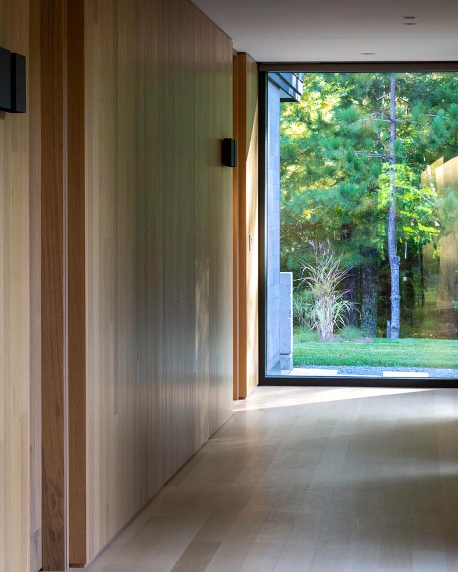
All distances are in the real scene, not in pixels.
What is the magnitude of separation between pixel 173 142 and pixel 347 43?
9.23ft

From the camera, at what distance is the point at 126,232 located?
545 centimetres

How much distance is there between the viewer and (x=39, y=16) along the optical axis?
4.68 meters

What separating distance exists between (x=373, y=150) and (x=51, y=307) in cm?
600

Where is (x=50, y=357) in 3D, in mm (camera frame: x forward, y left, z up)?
(4681, 683, -275)

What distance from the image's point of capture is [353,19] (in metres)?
7.74

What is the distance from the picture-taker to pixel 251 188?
9.84 metres

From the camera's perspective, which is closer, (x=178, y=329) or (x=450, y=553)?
(x=450, y=553)

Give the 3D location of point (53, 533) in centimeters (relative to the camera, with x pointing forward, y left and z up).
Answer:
(473, 68, -97)

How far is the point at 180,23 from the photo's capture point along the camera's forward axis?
22.3 ft

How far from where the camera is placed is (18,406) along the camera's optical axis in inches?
153

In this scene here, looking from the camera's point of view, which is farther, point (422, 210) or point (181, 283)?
point (422, 210)

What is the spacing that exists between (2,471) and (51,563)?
113 cm

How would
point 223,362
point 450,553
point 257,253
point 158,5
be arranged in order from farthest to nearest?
point 257,253 > point 223,362 > point 158,5 > point 450,553

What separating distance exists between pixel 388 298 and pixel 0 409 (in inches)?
271

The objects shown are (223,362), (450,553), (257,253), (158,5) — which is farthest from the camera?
(257,253)

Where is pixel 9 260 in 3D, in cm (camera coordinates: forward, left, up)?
(377, 68, 8)

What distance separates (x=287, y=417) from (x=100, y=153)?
3967 millimetres

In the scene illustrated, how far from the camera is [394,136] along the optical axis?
1025cm

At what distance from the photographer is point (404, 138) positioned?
10.2 meters

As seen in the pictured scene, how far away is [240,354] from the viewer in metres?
9.66

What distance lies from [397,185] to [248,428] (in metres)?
3.09

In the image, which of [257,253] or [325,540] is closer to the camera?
[325,540]
